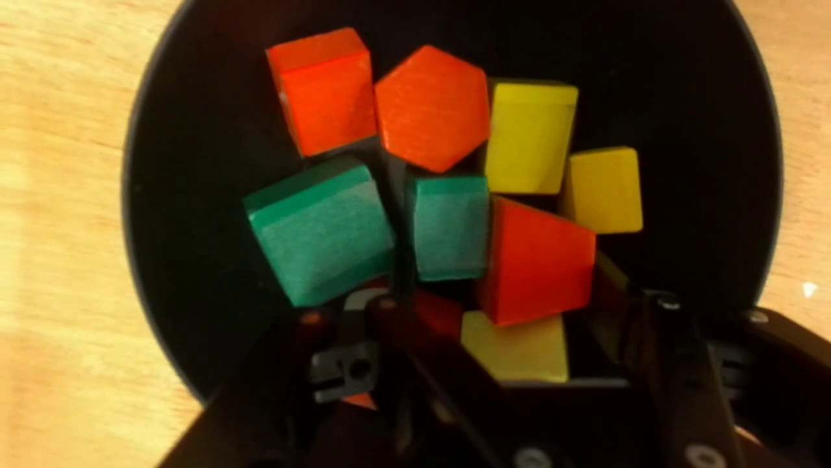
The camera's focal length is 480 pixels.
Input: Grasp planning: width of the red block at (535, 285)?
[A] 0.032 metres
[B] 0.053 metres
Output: A
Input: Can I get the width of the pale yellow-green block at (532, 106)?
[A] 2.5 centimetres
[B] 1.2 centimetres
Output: A
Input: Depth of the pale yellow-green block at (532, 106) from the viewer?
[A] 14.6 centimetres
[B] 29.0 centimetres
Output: A
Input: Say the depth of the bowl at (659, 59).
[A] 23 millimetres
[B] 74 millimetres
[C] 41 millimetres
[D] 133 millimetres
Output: D
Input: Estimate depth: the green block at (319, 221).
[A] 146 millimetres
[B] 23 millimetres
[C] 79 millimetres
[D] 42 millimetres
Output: A
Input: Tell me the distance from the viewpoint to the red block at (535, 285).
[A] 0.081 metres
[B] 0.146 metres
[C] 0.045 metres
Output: B
